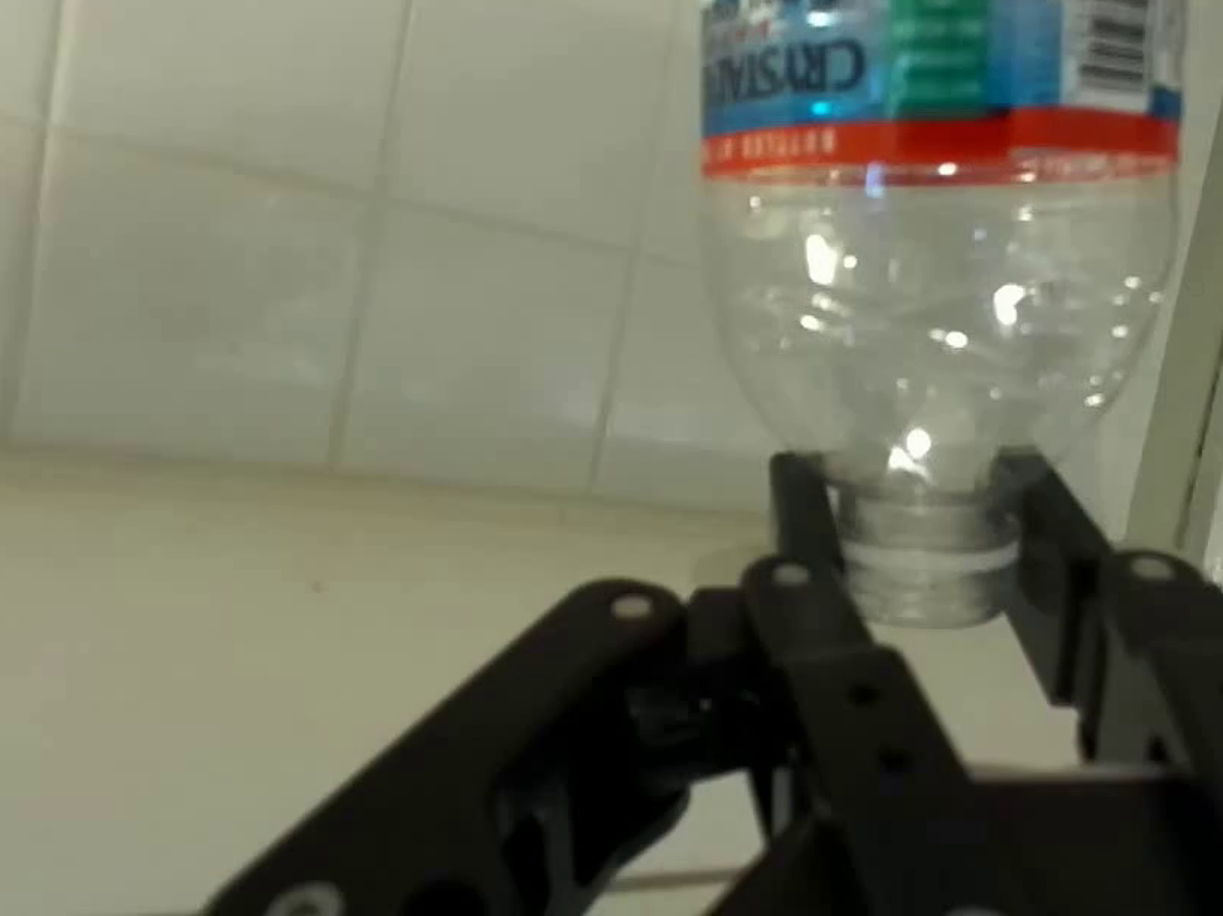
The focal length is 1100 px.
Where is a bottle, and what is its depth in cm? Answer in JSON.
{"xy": [942, 197], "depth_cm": 13.5}
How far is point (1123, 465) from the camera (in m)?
0.641
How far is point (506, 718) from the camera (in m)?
0.101
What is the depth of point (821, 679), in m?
0.099
